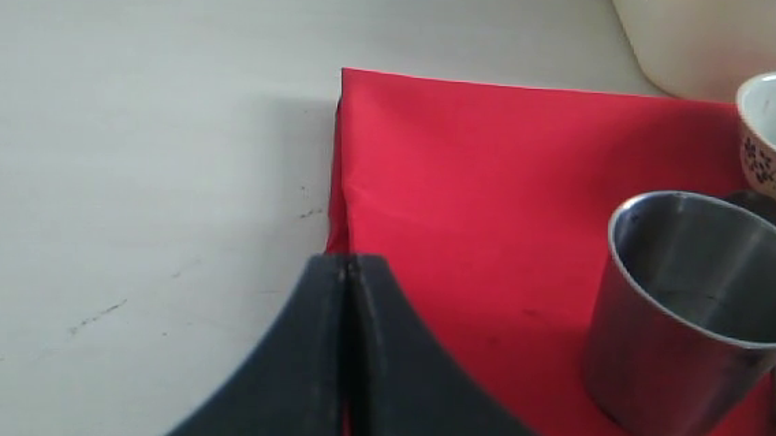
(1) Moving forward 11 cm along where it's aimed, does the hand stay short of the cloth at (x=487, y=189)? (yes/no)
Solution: yes
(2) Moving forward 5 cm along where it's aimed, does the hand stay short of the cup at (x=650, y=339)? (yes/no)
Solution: yes
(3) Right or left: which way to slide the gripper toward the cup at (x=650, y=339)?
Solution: right
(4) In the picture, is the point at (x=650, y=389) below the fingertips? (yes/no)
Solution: yes
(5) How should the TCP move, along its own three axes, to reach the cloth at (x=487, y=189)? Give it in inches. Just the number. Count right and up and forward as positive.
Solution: 3.2, -3.9, 9.8
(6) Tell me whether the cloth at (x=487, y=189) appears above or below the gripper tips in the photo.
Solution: above
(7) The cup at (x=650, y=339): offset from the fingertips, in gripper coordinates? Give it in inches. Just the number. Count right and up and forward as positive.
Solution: 4.3, -3.4, 3.9
